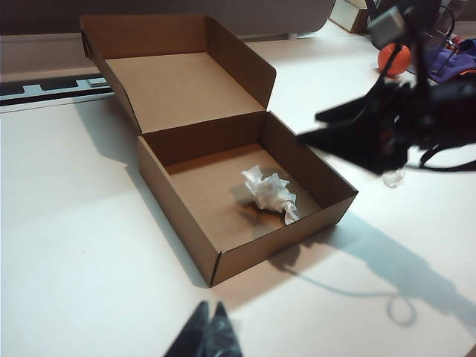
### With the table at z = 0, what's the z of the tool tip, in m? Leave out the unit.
0.230

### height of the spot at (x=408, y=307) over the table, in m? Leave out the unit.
0.000

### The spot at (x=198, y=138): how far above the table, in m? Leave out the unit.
0.036

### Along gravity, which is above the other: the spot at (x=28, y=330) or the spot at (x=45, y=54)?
spot at (x=45, y=54)

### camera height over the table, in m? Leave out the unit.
0.323

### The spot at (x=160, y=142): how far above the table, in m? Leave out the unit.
0.043

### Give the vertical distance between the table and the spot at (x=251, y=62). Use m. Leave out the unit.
0.102

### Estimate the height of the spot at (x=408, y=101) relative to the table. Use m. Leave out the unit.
0.198

